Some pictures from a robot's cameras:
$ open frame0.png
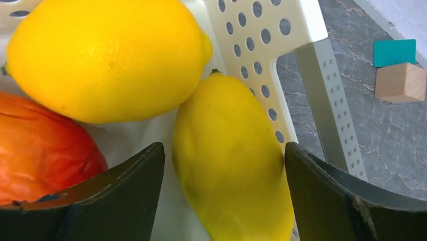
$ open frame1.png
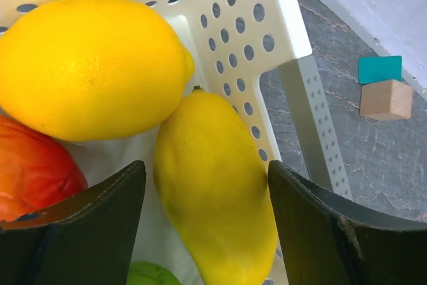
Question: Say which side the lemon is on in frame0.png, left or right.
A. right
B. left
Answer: B. left

